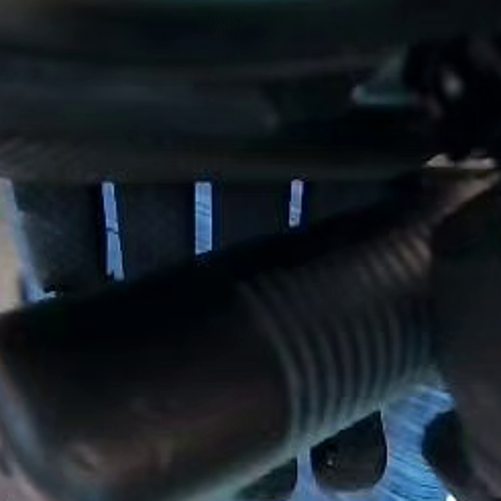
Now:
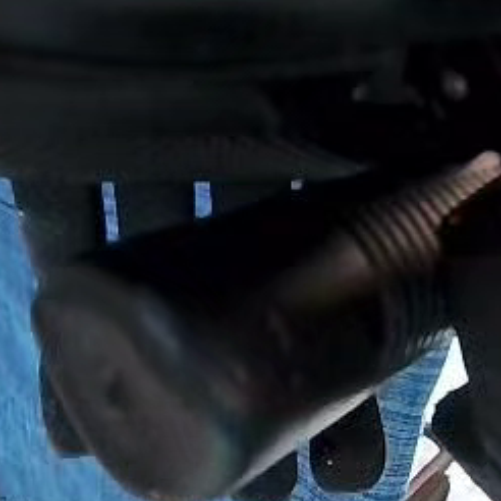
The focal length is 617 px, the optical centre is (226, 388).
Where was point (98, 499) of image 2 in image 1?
out of view
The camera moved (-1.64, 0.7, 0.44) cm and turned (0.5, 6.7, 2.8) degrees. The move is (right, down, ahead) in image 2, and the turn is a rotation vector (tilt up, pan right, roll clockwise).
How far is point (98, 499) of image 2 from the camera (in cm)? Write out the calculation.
In image 1: out of view, so can't triangulate
Depth ≈ 34.9 cm
